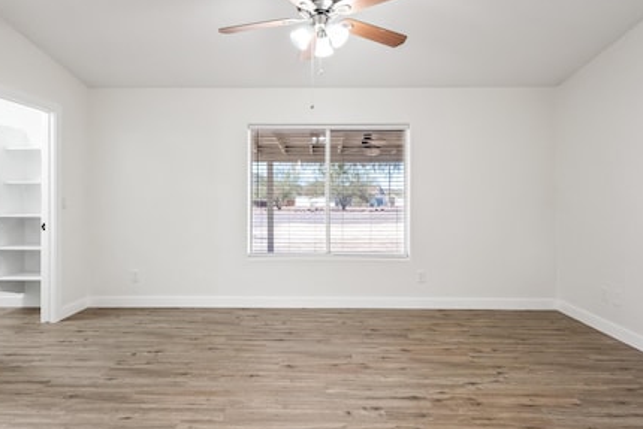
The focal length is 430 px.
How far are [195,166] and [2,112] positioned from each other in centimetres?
220

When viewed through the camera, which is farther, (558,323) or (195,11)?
(558,323)

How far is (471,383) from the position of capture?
109 inches

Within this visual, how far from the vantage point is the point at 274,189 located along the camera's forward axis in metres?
4.64

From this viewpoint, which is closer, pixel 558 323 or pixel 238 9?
pixel 238 9

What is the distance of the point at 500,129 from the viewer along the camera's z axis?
4515 mm

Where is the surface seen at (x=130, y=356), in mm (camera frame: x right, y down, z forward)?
(-1408, 1041, 3180)

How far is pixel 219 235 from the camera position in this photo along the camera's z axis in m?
4.56

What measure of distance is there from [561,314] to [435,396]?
2527mm

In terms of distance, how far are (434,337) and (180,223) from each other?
277 cm

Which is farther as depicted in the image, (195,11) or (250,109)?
(250,109)

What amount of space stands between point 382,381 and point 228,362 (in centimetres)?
109

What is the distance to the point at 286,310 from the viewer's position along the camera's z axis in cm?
448

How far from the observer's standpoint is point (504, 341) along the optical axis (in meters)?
3.57

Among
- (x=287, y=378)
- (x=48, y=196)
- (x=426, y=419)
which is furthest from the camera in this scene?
(x=48, y=196)

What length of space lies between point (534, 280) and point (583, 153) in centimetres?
139

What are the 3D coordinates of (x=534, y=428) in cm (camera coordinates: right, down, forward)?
(108, 108, 224)

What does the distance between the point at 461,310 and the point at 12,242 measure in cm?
485

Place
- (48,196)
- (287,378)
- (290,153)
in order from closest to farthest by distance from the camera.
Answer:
(287,378) → (48,196) → (290,153)

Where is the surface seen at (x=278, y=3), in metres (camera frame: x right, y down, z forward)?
(-0.31, -1.54, 3.04)

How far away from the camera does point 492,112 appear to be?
4508mm

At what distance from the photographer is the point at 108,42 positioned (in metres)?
3.58

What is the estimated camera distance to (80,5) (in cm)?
306
